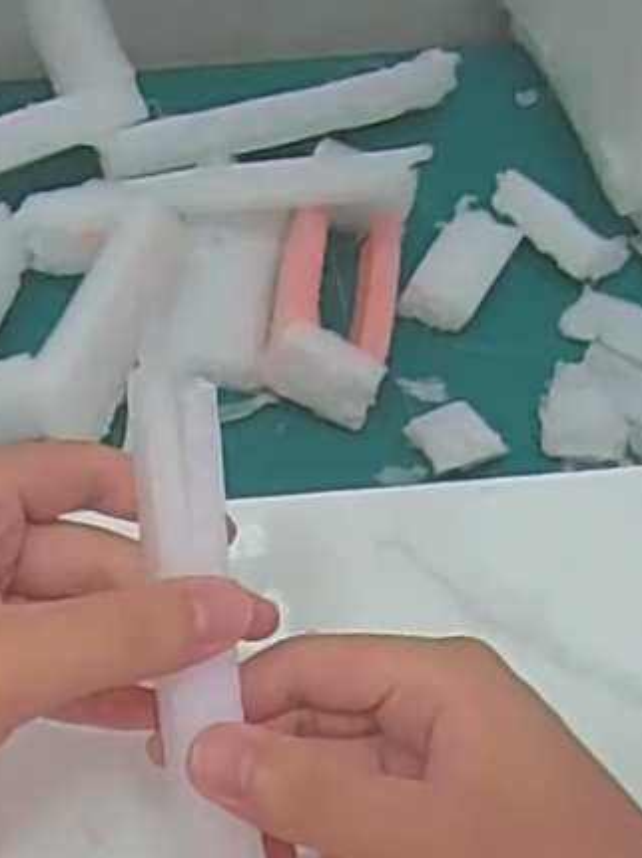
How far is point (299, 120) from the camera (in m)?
0.549
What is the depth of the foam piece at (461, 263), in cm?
51.2
